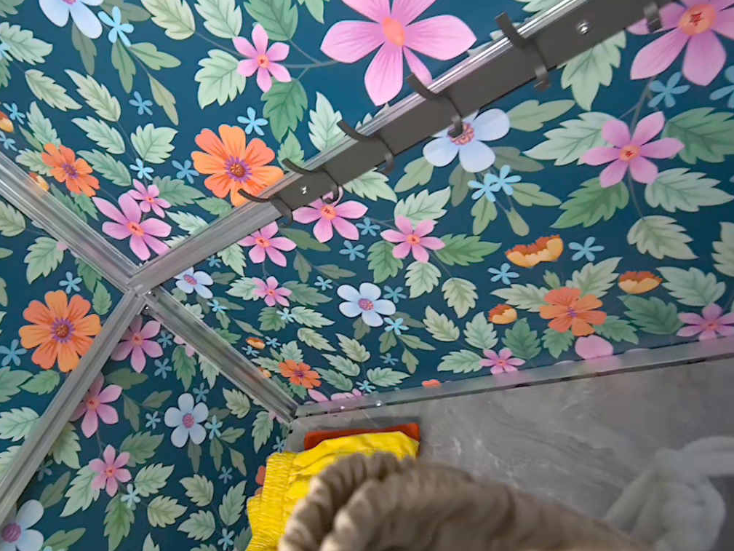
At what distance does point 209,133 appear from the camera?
22.10 inches

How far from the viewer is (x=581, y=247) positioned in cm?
57.0

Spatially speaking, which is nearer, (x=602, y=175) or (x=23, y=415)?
(x=602, y=175)

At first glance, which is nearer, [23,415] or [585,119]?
[585,119]

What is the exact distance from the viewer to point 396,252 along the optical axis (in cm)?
64.1

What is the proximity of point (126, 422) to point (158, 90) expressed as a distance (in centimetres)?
51.5

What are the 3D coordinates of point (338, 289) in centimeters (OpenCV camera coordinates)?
(-4.4, 1.9, 72.1)

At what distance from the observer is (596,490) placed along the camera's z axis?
0.557 m

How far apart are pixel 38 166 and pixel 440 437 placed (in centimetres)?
70.3

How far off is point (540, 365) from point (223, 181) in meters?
0.494

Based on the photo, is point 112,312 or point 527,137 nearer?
point 527,137

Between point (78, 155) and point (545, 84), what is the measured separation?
58.5 cm

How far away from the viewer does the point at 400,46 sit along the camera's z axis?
0.450 metres

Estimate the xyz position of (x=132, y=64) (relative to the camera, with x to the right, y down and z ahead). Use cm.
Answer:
(-25.8, -21.8, 51.4)

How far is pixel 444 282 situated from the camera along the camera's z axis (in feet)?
2.163

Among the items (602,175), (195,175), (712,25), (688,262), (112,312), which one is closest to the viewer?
(712,25)

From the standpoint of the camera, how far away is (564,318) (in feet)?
2.126

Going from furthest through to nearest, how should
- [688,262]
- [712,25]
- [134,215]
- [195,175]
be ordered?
[134,215], [195,175], [688,262], [712,25]

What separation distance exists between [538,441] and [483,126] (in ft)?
1.213

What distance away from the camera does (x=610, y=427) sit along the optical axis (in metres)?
0.592

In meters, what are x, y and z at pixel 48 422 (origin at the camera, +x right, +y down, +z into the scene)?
(-0.460, 0.199, 0.651)

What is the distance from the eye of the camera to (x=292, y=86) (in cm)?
49.8

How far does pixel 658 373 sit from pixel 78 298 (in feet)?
2.697
